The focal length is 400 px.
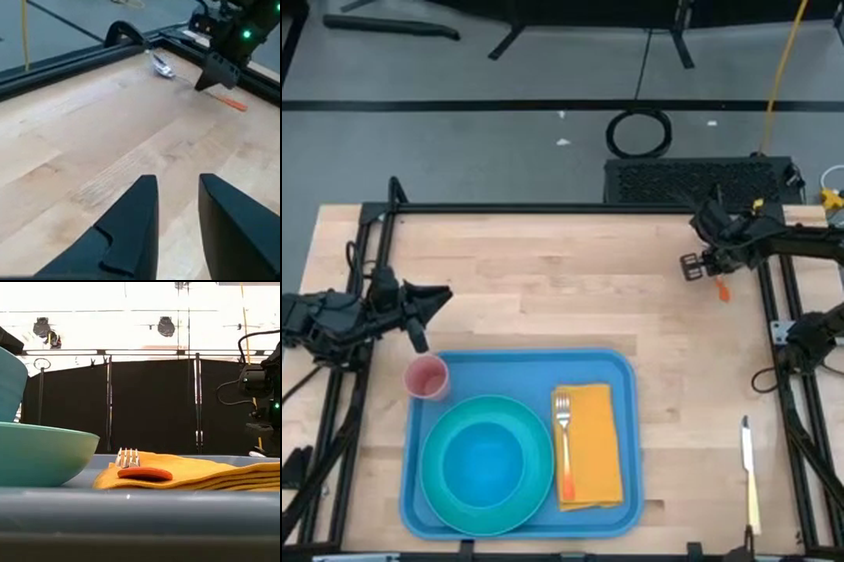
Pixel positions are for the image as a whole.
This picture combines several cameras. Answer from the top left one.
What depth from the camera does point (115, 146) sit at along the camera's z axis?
1.639 feet

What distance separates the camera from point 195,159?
52.8cm

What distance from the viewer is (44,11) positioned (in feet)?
11.57

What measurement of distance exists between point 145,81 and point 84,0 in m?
3.74

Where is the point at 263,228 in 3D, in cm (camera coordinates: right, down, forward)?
(2.2, 1.6, 7.4)

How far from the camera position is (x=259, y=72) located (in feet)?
2.83

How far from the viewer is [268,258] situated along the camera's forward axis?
64mm

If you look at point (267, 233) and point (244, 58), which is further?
point (244, 58)

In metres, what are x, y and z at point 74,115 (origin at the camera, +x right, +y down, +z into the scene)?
(-0.086, -0.032, 0.526)

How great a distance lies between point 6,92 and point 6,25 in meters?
2.80

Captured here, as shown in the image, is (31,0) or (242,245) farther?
(31,0)

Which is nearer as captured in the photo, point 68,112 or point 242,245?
point 242,245

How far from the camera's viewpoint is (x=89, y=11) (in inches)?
152.03

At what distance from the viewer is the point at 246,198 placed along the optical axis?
8.9 cm

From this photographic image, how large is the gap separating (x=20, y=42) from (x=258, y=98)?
2452 millimetres

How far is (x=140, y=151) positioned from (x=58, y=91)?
0.511 ft

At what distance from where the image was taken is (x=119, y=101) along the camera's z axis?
597 millimetres
